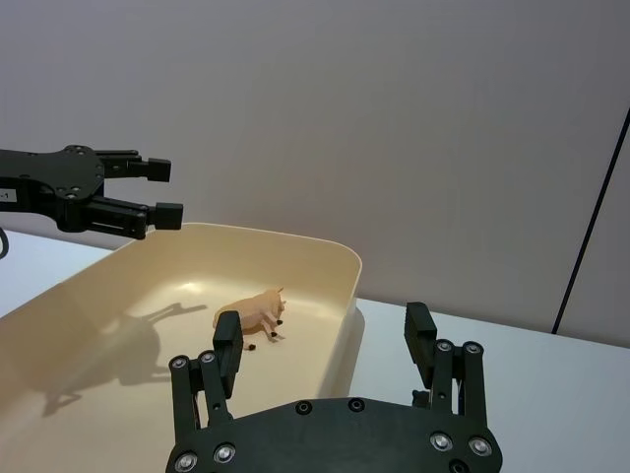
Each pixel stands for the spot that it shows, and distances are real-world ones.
What's the length of the vector from point (x=416, y=376) to point (x=395, y=291)?
Roughly 119 mm
Point (x=416, y=376) or point (x=99, y=438), farther from camera?
Point (x=416, y=376)
From this vantage point, how far off is point (x=164, y=176)?
Roughly 338 mm
how much further back is point (x=395, y=291) compared to point (x=572, y=191)
Roughly 105 mm
what depth is point (x=580, y=238) at
Roughly 365 mm
